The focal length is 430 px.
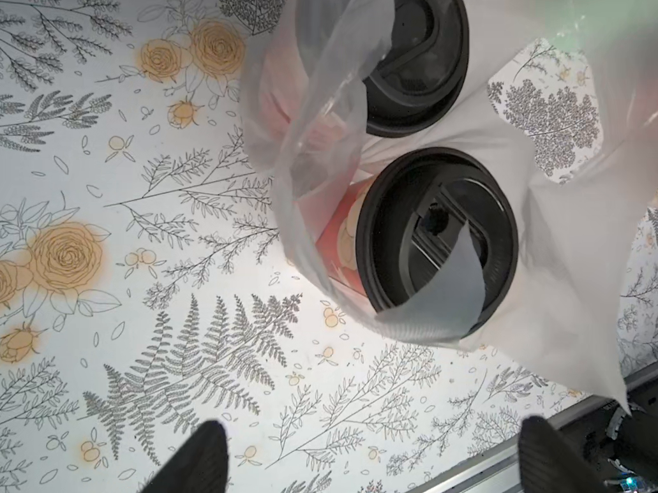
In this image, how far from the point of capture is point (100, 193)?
307 mm

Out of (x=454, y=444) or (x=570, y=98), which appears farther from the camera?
(x=570, y=98)

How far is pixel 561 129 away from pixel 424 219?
0.36 meters

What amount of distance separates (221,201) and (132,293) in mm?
84

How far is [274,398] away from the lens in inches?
14.17

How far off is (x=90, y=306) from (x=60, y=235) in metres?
0.05

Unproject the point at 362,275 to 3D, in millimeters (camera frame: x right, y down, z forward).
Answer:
(16, 11, 197)

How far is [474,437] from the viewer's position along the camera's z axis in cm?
43.3

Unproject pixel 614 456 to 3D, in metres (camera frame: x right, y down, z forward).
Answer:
(0.316, 0.215, 0.475)

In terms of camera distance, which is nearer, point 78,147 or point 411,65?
point 411,65

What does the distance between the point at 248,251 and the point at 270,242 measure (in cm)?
1.8

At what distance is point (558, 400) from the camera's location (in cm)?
47.1

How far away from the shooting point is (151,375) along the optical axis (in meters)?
0.33

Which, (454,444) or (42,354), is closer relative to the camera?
(42,354)

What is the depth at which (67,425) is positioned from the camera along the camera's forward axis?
31.3 cm

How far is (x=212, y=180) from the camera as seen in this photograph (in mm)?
331

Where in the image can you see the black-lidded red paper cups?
[439,236]

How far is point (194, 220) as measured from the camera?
12.93 inches
